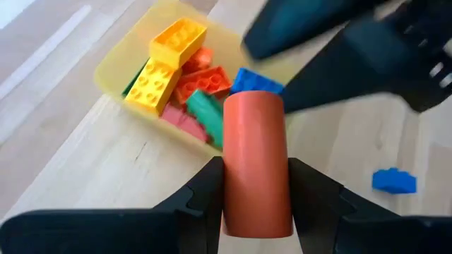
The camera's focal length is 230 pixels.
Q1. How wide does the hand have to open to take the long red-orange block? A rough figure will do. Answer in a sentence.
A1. Width-wise, the long red-orange block comes in at 3 cm.

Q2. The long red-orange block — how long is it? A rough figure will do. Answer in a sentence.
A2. The maximum extent of the long red-orange block is roughly 6 cm.

